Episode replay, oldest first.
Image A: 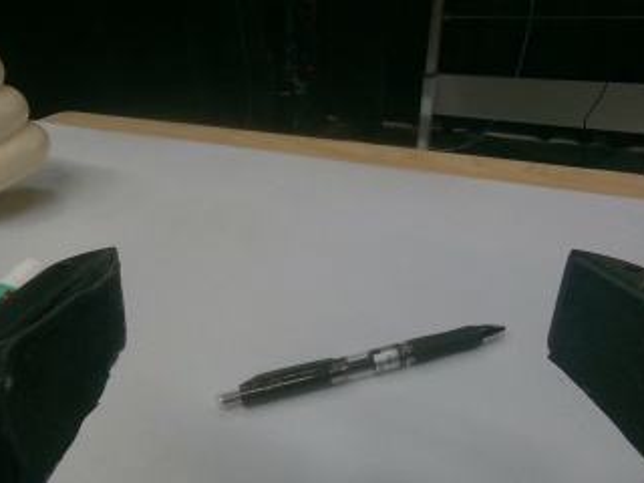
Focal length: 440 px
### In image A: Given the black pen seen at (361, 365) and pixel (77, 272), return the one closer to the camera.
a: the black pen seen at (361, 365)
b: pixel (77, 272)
b: pixel (77, 272)

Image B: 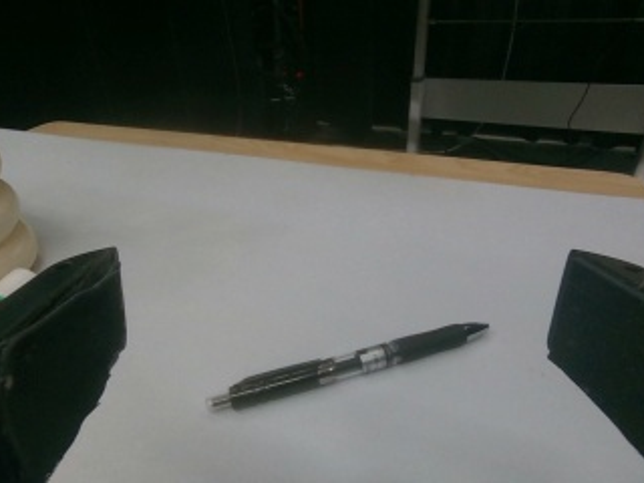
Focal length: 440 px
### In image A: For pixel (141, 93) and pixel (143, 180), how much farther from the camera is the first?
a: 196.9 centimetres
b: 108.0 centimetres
b: 108.0 centimetres

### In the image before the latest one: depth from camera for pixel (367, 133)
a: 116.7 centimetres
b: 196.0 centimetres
b: 196.0 centimetres

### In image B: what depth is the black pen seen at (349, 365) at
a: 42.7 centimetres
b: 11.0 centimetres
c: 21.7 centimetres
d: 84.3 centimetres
c: 21.7 centimetres

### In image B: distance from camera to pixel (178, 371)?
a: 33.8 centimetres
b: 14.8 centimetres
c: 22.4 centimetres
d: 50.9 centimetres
c: 22.4 centimetres

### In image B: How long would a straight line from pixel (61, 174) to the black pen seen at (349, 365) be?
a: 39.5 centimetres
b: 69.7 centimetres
a: 39.5 centimetres

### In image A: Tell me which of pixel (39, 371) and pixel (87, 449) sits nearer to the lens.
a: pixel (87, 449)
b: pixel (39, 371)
b: pixel (39, 371)

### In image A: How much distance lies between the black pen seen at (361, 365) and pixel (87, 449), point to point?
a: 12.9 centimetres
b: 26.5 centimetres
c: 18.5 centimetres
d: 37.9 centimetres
a: 12.9 centimetres

